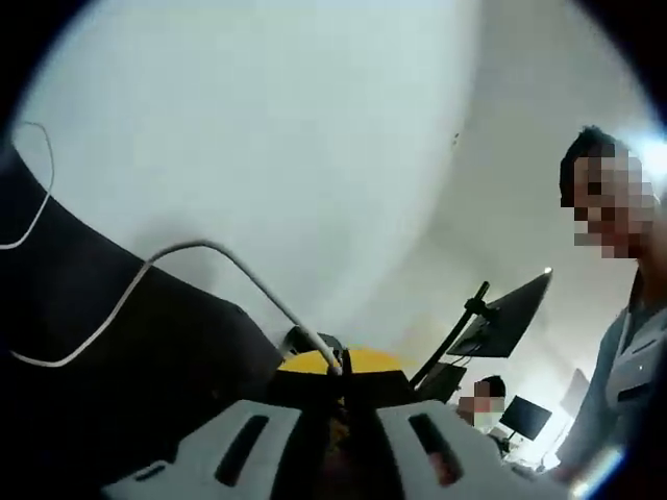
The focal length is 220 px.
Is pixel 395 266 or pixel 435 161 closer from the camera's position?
pixel 435 161

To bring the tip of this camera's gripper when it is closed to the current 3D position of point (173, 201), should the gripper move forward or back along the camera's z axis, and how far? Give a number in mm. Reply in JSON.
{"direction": "forward", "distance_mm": 170}

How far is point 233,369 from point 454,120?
5.130ft

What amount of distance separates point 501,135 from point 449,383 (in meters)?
1.679

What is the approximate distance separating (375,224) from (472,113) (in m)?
1.233

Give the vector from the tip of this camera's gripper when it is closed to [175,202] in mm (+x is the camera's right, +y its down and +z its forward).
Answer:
(-274, -133, 174)

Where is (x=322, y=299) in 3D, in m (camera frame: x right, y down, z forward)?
(-0.080, 0.261, 1.177)

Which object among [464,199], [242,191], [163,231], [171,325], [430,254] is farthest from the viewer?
[430,254]

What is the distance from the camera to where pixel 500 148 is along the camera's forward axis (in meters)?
1.242

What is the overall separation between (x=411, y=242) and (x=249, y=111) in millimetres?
1967

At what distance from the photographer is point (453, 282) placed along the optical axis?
2.159 metres

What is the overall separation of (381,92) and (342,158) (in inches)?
9.10

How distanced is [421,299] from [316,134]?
212.9 cm

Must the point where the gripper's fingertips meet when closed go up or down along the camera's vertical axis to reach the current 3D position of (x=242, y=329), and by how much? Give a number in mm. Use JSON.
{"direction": "down", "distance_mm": 145}

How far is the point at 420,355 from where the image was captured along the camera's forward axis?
6.458ft

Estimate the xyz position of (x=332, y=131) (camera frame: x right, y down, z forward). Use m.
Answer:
(-0.010, -0.284, 0.474)

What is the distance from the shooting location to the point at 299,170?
0.483 m

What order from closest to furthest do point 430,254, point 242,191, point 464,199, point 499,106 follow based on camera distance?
point 242,191 < point 499,106 < point 464,199 < point 430,254

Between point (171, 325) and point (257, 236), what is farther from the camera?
point (257, 236)

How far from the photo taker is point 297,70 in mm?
296

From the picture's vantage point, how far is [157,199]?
26.7cm

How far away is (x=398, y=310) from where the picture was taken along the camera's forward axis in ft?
7.251

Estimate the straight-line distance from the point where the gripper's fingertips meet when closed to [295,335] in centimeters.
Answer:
107.0

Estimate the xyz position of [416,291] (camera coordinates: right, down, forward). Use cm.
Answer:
(84.3, 42.8, 223.8)

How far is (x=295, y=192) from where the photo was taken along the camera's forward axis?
0.523 m

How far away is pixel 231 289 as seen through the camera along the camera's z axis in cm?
55.4
